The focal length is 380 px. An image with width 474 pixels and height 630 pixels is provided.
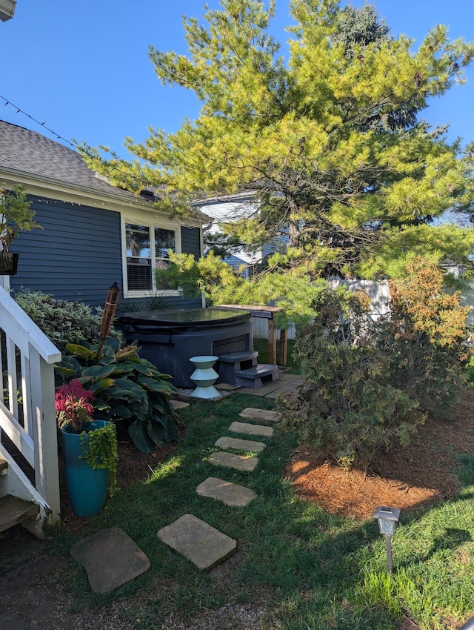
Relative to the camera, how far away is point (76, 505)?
93.8 inches

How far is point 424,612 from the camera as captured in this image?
161cm

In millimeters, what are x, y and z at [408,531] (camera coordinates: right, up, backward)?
(987, -1243, -2184)

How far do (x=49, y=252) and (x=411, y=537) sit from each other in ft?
22.0

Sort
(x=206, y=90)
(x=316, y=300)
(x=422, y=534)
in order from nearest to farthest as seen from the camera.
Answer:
(x=422, y=534) < (x=316, y=300) < (x=206, y=90)

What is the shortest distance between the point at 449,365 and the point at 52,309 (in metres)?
4.65

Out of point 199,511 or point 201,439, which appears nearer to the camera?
point 199,511

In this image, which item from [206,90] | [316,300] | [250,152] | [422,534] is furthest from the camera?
[206,90]

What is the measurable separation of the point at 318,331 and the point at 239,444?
1.31 m

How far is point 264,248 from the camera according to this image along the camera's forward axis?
41.5 feet

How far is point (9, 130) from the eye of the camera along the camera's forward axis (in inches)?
334

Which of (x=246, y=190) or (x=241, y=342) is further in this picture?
(x=246, y=190)

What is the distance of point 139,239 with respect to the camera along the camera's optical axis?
8562mm

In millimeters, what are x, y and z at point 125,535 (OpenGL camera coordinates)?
(-646, -1278, -2199)

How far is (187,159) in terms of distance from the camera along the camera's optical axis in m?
6.70

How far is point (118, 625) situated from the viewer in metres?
1.62

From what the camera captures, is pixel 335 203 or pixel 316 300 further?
pixel 335 203

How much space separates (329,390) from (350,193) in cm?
620

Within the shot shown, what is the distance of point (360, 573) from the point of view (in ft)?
6.04

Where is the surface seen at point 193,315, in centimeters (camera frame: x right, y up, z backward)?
(-71, -1, -621)

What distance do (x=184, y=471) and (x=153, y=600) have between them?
124 centimetres

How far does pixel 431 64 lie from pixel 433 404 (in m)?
5.64

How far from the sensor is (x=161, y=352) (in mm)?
5469
